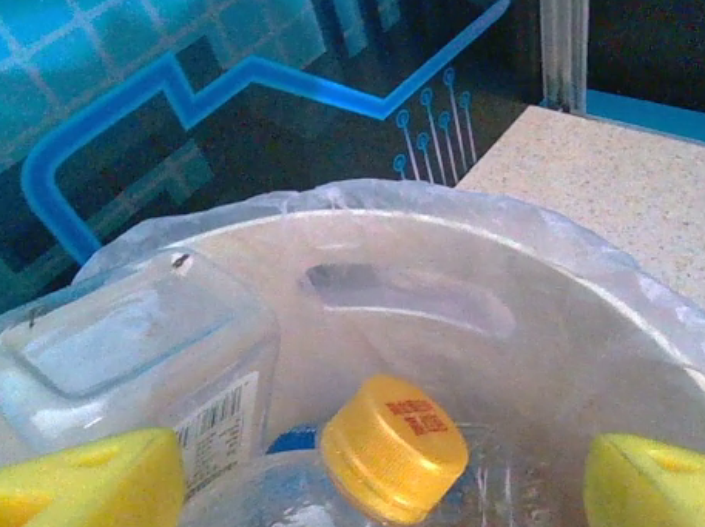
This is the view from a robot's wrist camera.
Distance between end-effector fingertips and the bin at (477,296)? (Unit: mm) Digits only.
126
